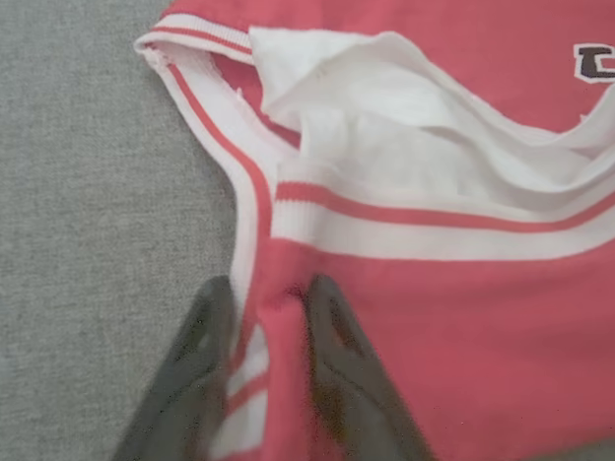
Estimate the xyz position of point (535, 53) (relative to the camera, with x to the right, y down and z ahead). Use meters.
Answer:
(0.088, -0.069, 0.195)

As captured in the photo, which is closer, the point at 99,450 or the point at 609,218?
the point at 99,450

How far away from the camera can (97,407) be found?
0.11 metres

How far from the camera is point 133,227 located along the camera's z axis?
0.448 ft

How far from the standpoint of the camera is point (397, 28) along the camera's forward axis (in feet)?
0.62

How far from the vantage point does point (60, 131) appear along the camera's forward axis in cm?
14.9

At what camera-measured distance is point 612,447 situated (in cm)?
13.5

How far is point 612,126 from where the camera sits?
0.537 ft

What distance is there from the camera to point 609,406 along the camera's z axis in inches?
5.09

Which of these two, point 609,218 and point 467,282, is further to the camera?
point 609,218

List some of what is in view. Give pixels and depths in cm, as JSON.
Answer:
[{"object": "garment", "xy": [574, 317], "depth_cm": 13.4}]

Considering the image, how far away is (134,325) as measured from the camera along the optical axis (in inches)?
4.89

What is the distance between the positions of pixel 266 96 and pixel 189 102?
0.03 m

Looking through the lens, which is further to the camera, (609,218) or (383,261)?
(609,218)

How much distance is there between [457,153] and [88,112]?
11.8 cm

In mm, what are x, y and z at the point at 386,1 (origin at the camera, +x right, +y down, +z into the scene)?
(31, -91, 197)

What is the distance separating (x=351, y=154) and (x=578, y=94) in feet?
0.34

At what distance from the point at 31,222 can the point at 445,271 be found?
0.385ft
